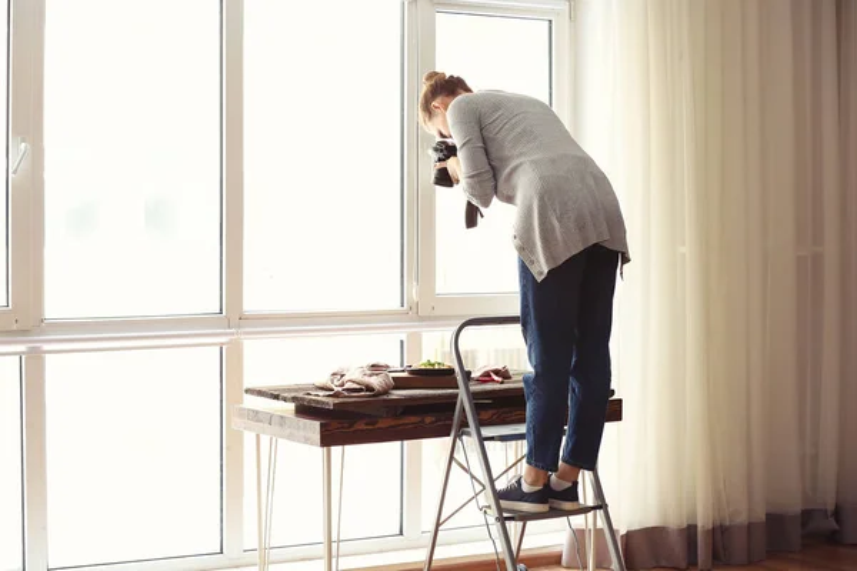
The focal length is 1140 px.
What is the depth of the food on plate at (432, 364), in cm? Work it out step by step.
Opposite edges: (417, 364), (452, 367)
True size ≈ 9.6 cm
Apparent size = √((452 - 417)² + (367 - 364)²) = 35 px
Distance = focal length · true size / apparent size = 1140 · 9.6 / 35 = 312.7 cm
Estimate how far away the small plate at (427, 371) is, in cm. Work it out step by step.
Opposite edges: (406, 372), (454, 371)
True size ≈ 13.4 cm
Apparent size = √((454 - 406)² + (372 - 371)²) = 48 px
Distance = focal length · true size / apparent size = 1140 · 13.4 / 48 = 318.2 cm
